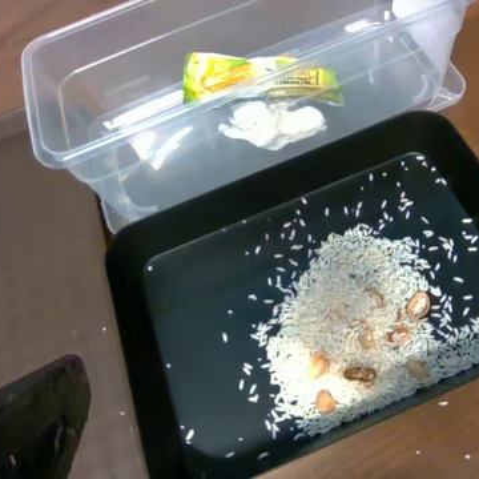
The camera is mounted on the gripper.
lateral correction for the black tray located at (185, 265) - left
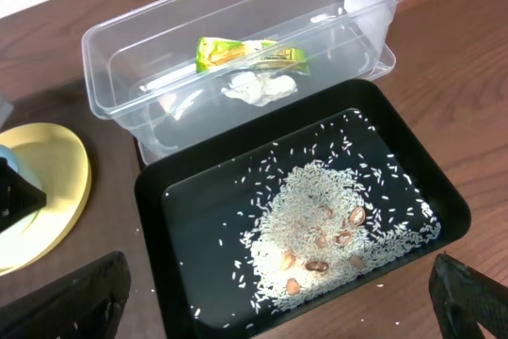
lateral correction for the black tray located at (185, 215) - left
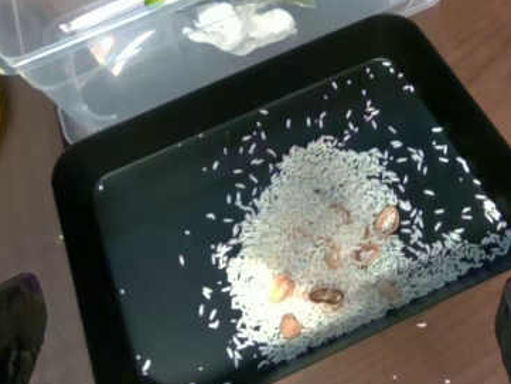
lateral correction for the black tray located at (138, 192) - left
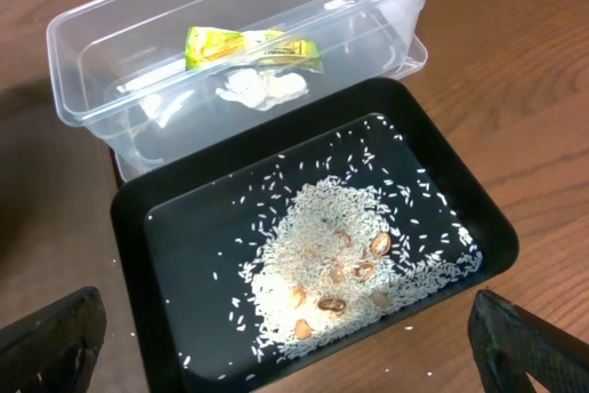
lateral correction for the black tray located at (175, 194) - left
